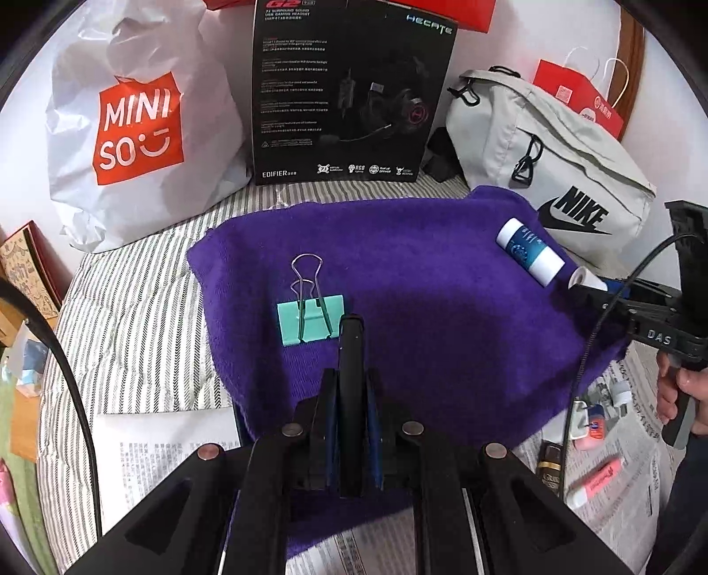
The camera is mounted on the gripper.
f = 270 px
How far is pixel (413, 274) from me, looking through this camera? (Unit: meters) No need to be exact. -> approximately 0.22 m
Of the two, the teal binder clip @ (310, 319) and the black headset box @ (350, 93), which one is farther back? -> the black headset box
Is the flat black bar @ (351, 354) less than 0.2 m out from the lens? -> yes
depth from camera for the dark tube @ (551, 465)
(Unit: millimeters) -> approximately 122 mm
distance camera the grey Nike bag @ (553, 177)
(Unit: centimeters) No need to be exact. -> approximately 24 cm
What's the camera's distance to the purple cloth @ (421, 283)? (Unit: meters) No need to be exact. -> approximately 0.21 m
